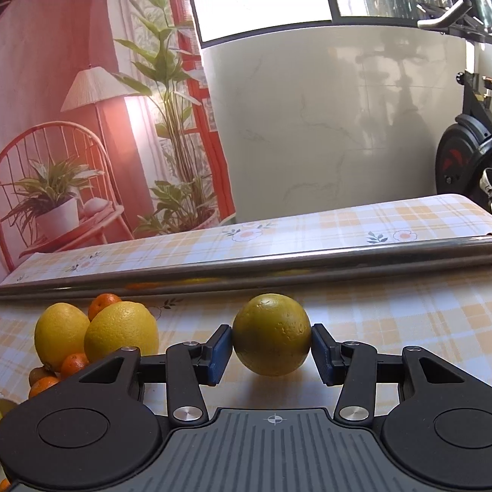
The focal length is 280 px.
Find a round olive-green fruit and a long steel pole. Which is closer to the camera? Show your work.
Round olive-green fruit: at (271, 335), depth ≈ 12.2 cm
Long steel pole: at (285, 260), depth ≈ 23.1 cm
Depths: 12.2 < 23.1
Closer to the camera: round olive-green fruit
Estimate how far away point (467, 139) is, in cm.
74.8
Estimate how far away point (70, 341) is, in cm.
17.6
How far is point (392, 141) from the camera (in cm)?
114.2
